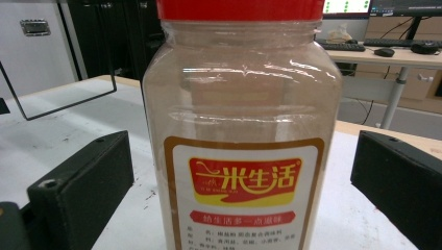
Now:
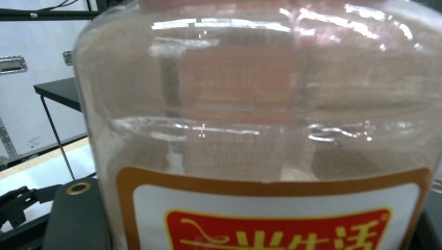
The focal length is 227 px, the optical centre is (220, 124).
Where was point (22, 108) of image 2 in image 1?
out of view
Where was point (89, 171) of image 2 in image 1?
[42, 111]
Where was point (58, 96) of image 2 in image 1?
out of view
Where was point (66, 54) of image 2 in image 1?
[23, 23]
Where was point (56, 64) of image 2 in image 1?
[12, 33]
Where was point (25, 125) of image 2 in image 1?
out of view
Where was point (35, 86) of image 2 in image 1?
out of view
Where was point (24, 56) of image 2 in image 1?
out of view
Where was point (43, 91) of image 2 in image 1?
out of view
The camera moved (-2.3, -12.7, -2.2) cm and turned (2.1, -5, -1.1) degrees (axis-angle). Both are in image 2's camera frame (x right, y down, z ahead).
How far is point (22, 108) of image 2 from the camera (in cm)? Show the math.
Match in image 1: out of view, so can't triangulate
Estimated depth ≈ 155.2 cm
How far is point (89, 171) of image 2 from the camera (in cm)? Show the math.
Match in image 1: (42, 111)
Lens distortion: small
Without the rotation = (42, 111) rotated by (-2.1, 5, 1.1) degrees = (72, 117)
Disparity in y = 117 − 171 = -54 px
Pixels from centre = 117 − 124 = -7 px
Depth = (focal length × move down − pixels from centre × move ahead) / disparity = (227 × (-12.7) − (-7) × (-2.2)) / (-54) = (-2882.9 − 15.4) / (-54) = -2898.3 / (-54) = 53.7 cm
